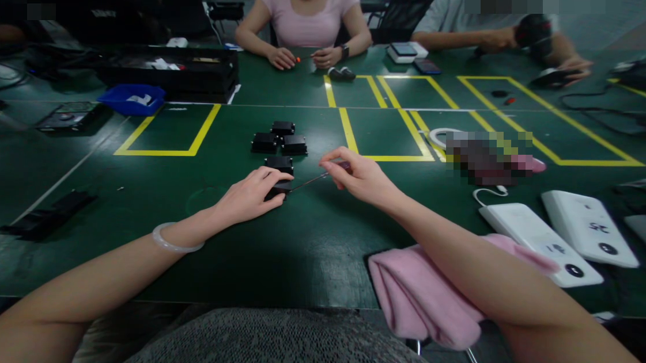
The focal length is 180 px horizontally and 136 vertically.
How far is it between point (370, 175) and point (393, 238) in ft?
0.510

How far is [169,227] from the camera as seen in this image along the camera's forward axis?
21.2cm

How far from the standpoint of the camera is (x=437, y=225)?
242 mm

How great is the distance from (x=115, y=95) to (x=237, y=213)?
591mm

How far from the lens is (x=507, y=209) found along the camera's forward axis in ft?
1.153

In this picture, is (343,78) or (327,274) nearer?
(327,274)

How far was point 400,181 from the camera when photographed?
456 millimetres

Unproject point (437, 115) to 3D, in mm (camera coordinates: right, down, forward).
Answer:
(310, -245, 573)

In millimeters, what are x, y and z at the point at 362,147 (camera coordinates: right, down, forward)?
(88, -106, 453)

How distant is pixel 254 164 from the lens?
37.4 centimetres

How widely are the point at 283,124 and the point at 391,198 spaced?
323mm

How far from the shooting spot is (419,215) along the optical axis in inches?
9.66

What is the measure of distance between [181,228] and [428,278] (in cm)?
33.0

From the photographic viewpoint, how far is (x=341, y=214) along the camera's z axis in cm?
32.7

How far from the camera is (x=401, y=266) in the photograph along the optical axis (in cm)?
24.8

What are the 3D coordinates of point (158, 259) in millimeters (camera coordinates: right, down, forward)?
(-202, 128, 190)

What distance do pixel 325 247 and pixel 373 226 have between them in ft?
0.302

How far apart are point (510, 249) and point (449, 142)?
0.292 metres

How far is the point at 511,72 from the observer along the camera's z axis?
81.2 centimetres
